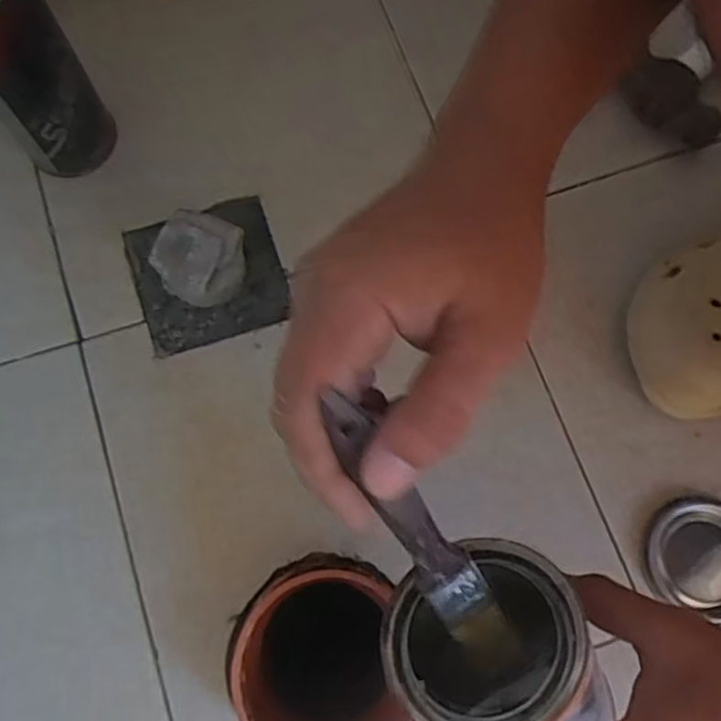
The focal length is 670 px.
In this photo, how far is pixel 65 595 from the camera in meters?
0.41

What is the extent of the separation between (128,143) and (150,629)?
13.16 inches

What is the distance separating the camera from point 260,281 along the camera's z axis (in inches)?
19.00

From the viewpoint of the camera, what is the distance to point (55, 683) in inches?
15.68

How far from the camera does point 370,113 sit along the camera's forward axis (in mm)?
517

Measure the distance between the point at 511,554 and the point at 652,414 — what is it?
21.8 cm

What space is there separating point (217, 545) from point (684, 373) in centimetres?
30.8

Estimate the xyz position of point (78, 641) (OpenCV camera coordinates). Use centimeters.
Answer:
(-17.1, 17.0, 40.6)

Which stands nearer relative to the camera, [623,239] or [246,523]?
[246,523]

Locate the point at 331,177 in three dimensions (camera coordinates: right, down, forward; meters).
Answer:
(-0.022, -0.137, 0.504)

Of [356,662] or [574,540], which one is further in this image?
[574,540]

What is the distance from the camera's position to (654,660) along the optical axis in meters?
0.27

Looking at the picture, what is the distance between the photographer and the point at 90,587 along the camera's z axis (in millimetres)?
415

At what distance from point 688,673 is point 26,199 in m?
0.49

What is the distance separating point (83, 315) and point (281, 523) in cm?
19.9

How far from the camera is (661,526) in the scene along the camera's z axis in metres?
0.44

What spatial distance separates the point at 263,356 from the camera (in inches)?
18.18

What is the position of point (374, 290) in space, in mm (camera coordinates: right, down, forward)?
(4, -22, 209)

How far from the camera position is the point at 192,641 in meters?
0.41

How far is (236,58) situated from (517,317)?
15.78 inches

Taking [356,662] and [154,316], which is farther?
[154,316]
